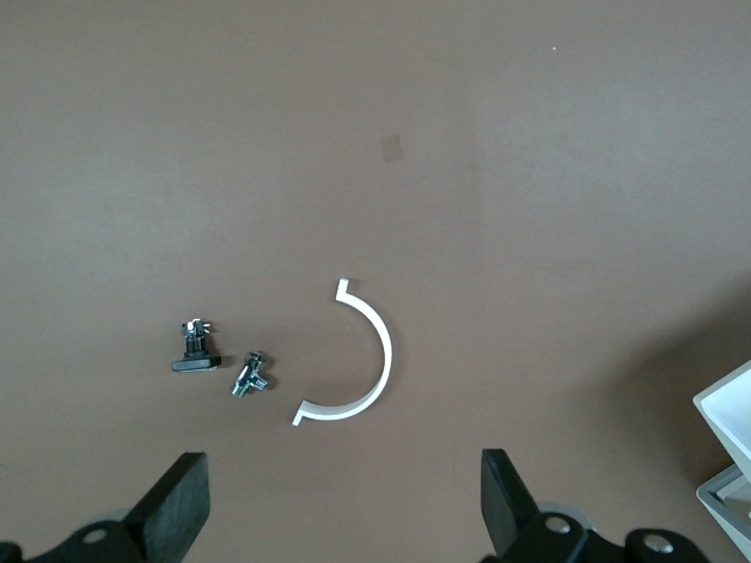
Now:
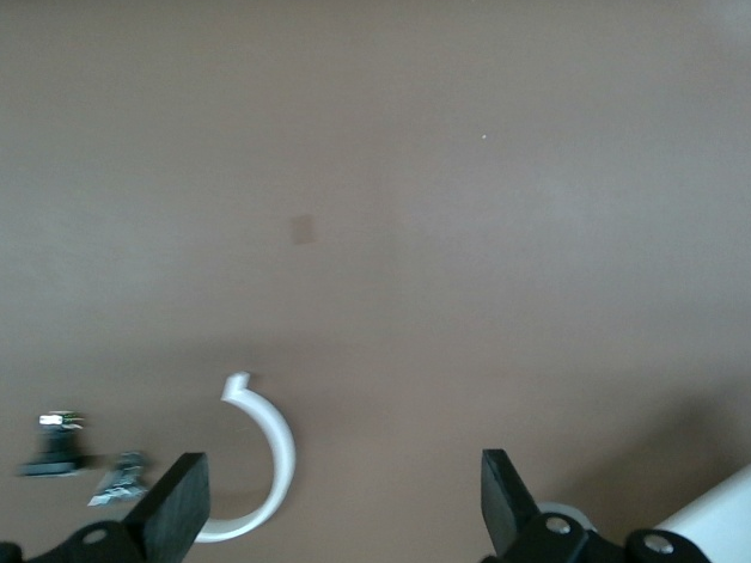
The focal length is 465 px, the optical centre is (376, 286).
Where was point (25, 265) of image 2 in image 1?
[155, 197]
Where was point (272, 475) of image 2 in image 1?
[375, 365]
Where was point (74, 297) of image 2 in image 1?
[198, 221]
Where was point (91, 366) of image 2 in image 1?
[216, 280]
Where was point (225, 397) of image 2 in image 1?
[331, 300]
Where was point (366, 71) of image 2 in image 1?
out of view
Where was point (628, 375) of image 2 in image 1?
[694, 263]
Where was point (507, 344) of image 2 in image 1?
[581, 241]
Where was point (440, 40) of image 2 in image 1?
out of view
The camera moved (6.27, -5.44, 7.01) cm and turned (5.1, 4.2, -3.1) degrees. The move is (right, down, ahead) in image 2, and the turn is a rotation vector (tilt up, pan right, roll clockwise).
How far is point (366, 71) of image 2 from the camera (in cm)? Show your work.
Match in image 1: out of view, so can't triangulate
Depth by eye ≈ 48.2 cm
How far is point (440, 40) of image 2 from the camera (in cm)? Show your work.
Match in image 1: out of view, so can't triangulate
Depth by eye ≈ 48.2 cm
